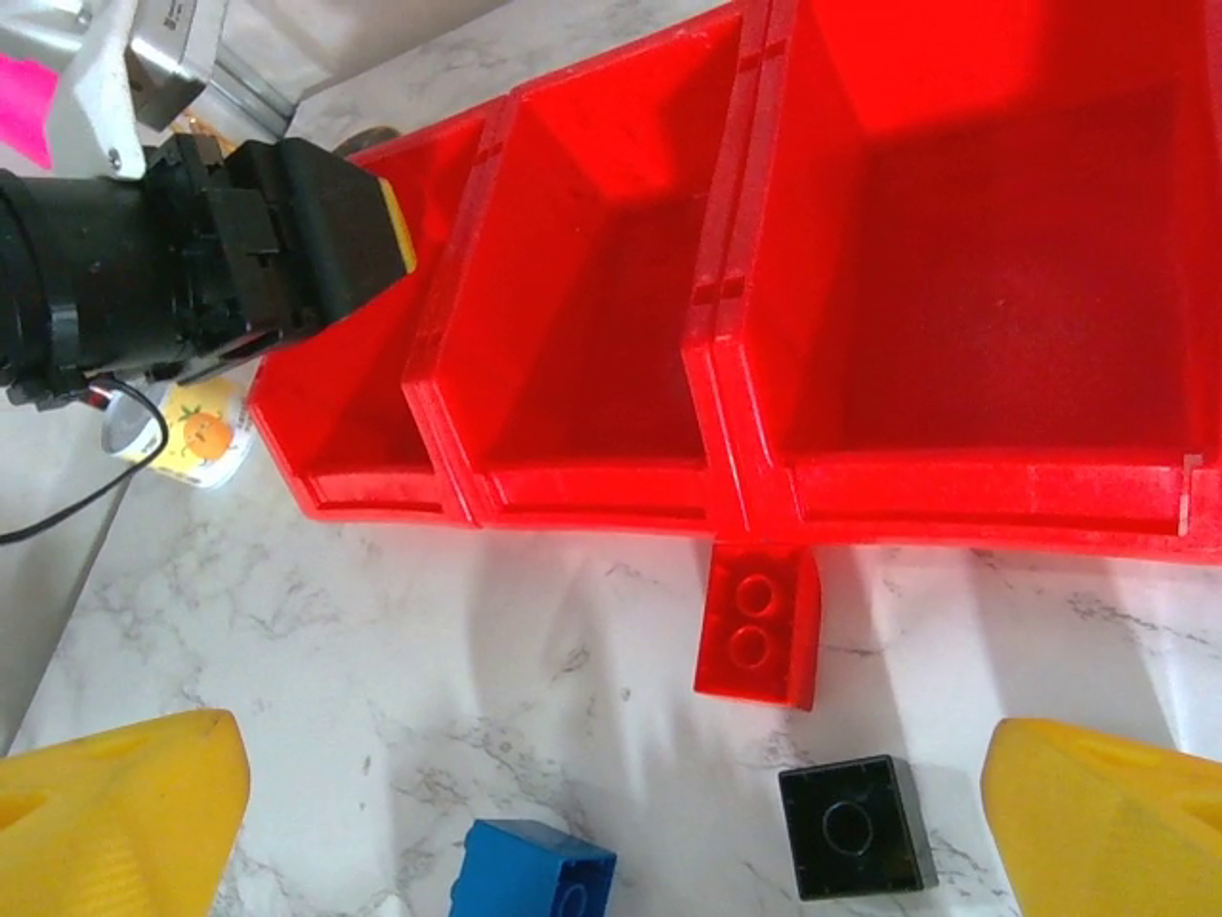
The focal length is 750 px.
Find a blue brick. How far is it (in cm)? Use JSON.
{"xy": [524, 868], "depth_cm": 23.1}
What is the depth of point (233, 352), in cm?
23.8
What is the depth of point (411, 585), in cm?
35.5
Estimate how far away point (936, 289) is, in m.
0.259
